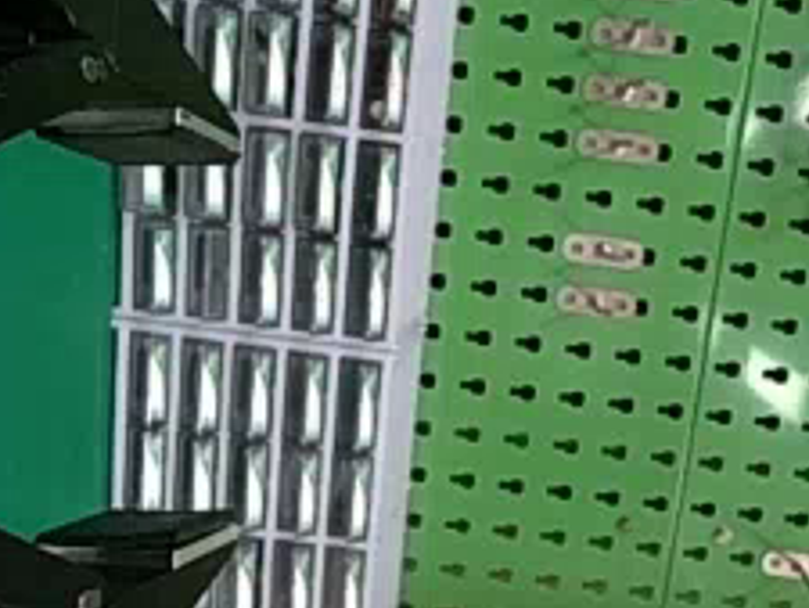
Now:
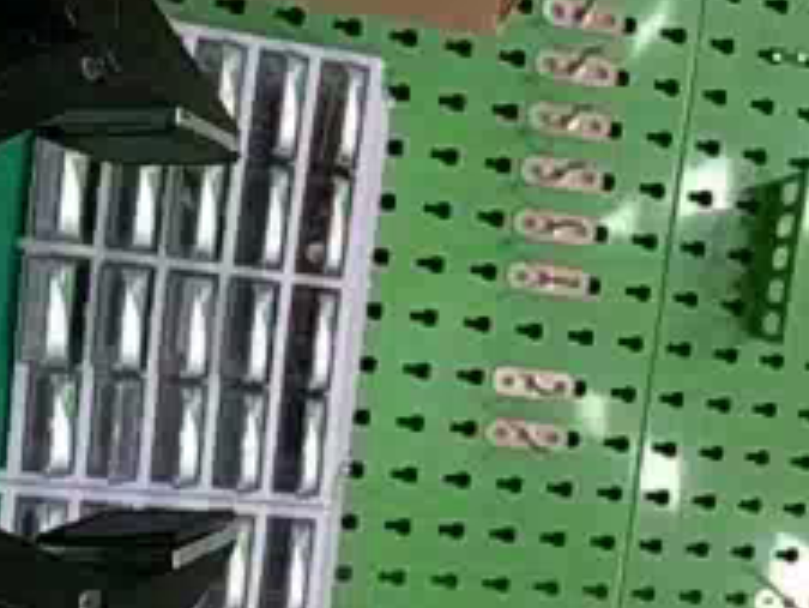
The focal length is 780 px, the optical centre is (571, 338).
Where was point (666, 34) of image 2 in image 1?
out of view
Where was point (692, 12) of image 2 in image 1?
out of view
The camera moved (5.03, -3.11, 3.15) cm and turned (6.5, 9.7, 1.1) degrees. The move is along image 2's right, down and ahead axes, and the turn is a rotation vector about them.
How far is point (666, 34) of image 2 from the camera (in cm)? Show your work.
In image 1: out of view, so can't triangulate
Depth by eye ≈ 75.3 cm
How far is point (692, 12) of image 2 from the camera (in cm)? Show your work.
In image 1: out of view, so can't triangulate
Depth by eye ≈ 75.0 cm
